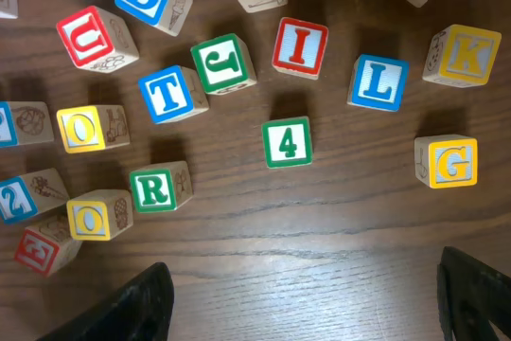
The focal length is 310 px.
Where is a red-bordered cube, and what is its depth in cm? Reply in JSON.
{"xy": [302, 39], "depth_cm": 18.5}
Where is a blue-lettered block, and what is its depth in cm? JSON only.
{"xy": [379, 76], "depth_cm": 18.6}
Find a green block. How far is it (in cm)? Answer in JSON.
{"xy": [287, 136], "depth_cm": 19.8}
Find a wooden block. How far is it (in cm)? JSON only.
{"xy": [464, 47], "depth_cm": 17.9}
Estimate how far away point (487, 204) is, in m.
0.228
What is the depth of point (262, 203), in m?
0.239
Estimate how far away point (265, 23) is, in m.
0.213
